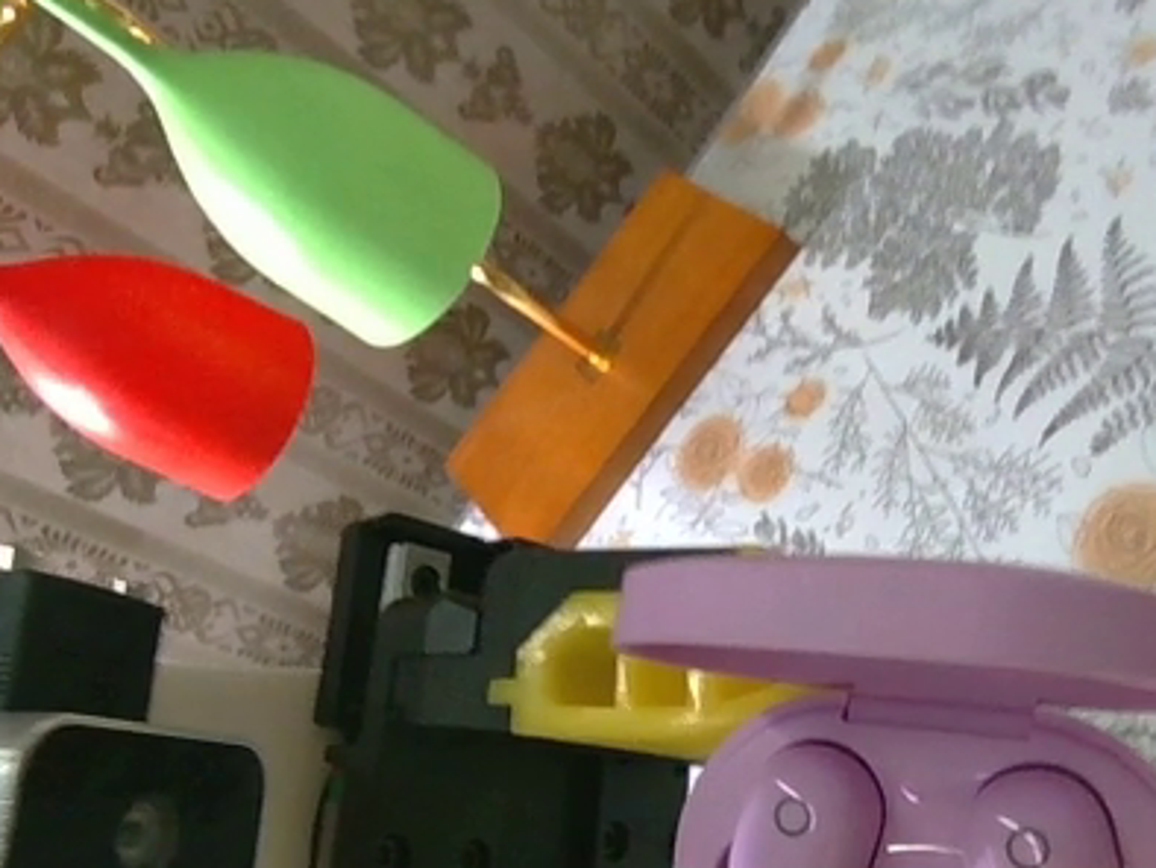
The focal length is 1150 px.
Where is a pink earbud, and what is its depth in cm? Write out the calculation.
Pixel: (808, 828)
Edges: (740, 816), (868, 867)
Size in the image = √((868 − 740)² + (867 − 816)²) = 138 px
Physical size ≈ 1.5 cm
Depth = focal length × physical size ÷ size in the image = 1150 × 1.5 ÷ 138 = 12.5 cm
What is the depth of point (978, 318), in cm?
48.6
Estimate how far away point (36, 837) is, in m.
0.110
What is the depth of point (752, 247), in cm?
57.2
